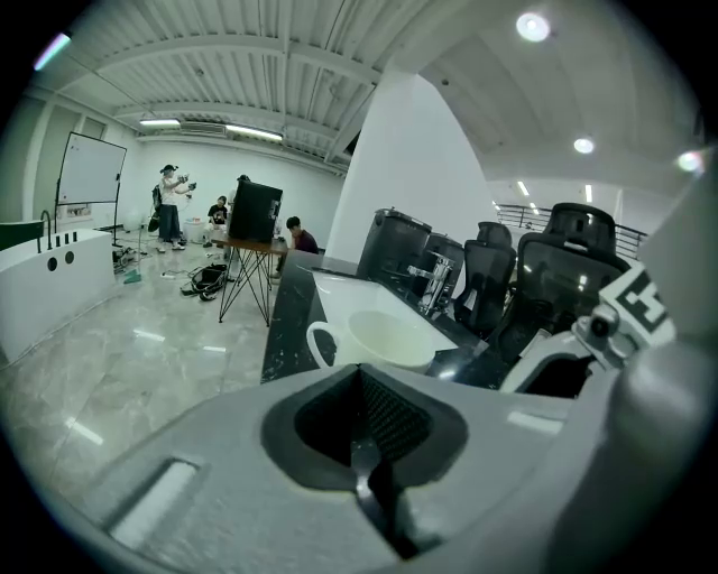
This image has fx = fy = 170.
> How far back from the lens is the mug seen at (388, 338)? I need it in m.
0.17
> Could you estimate how far pixel (251, 235) is from the camera? I need it in m.
1.32
> How far off is pixel (346, 252) from whoever took this picture? I need it in m.
1.43
> Find the difference in distance from the camera, pixel (311, 204) versus pixel (398, 271). I need it in m.
2.56
> How far is it from the mug seen at (388, 338) over to pixel (311, 204)? I need it in m.
4.84
